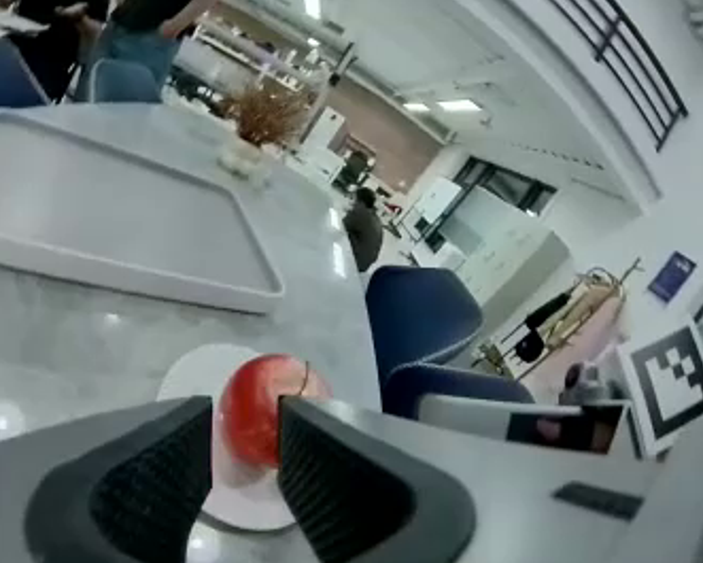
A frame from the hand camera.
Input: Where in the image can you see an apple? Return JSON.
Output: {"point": [255, 406]}
